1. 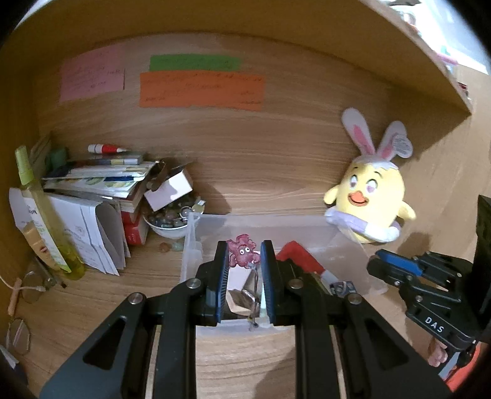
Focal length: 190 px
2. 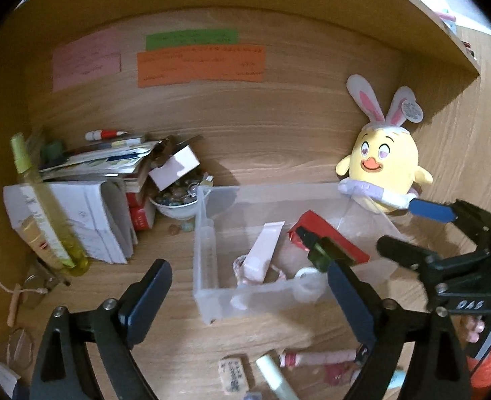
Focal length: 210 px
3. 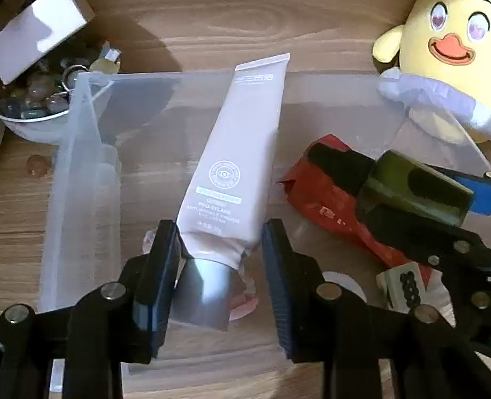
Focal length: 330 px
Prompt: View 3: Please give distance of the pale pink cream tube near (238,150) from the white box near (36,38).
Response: distance from the pale pink cream tube near (238,150) to the white box near (36,38) is roughly 150 millimeters

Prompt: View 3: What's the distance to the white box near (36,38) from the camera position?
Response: From where the picture was taken, the white box near (36,38) is about 155 millimeters away.

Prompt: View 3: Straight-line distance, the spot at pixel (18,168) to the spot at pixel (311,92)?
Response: The distance separating the spot at pixel (18,168) and the spot at pixel (311,92) is roughly 225 millimeters.

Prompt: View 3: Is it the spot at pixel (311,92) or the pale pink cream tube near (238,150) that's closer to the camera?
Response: Between the spot at pixel (311,92) and the pale pink cream tube near (238,150), the one closer to the camera is the pale pink cream tube near (238,150).

